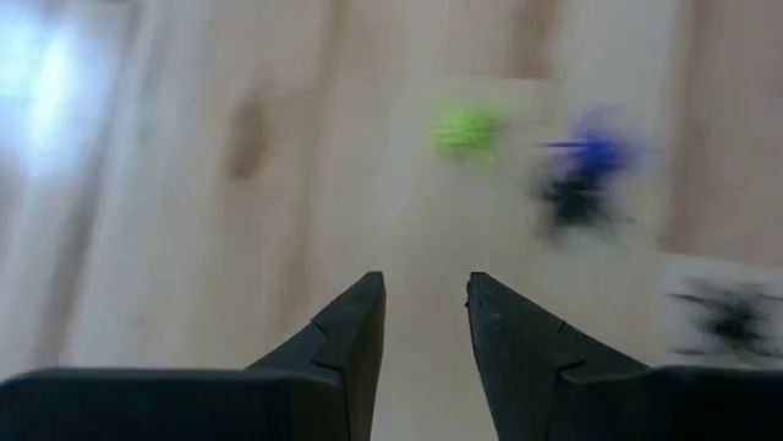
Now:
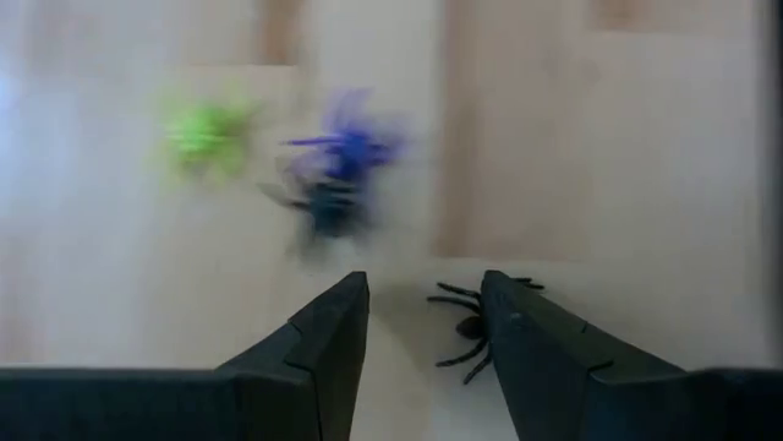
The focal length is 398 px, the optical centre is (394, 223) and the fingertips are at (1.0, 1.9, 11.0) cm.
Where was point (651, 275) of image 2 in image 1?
out of view
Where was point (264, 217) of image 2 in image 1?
[514, 206]
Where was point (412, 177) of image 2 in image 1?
[644, 182]
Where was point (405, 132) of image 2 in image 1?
[640, 145]
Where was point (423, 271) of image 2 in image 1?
[649, 261]
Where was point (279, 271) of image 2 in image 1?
[525, 251]
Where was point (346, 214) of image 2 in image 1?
[586, 209]
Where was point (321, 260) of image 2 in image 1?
[560, 245]
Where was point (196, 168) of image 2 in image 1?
[458, 159]
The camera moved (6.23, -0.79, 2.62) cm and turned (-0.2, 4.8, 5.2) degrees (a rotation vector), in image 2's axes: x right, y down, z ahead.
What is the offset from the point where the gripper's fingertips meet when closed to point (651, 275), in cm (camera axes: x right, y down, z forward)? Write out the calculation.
Match in image 1: out of view, so can't triangulate
Depth by eye ≈ 9.8 cm
Right of the camera = (x - centre x) × depth / focal length = (651 - 394) × 9.8 / 398 = 6.3 cm
Down from the camera = (y - centre y) × depth / focal length = (275 - 223) × 9.8 / 398 = 1.3 cm
From the fingertips = (right, down, depth) - fingertips = (6.3, 1.3, 9.8) - (1.0, 1.9, 11.0) = (5.3, -0.6, -1.2) cm
Between the fingers? no
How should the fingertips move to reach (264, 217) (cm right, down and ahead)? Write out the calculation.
Match in image 1: (514, 206)
Lens distortion: small
Without the rotation = (514, 206) rotated by (0.2, -4.8, -5.2) degrees = (476, 196)
Parallax in x = 476 - 264 = 212 px
Pixels from centre = 476 - 394 = 82 px
Depth = (focal length × move right - pixels from centre × move ahead) / parallax = (398 × 6.23 - 82 × 2.62) / 212 = (2479.54 - 214.84) / 212 = 2264.7 / 212 = 10.7 cm
Right of the camera = (x - centre x) × depth / focal length = (264 - 394) × 10.7 / 398 = -3.5 cm
Down from the camera = (y - centre y) × depth / focal length = (217 - 223) × 10.7 / 398 = -0.2 cm
From the fingertips = (right, down, depth) - fingertips = (-3.5, -0.2, 10.7) - (1.0, 1.9, 11.0) = (-4.5, -2.1, -0.3) cm
Between the fingers? no
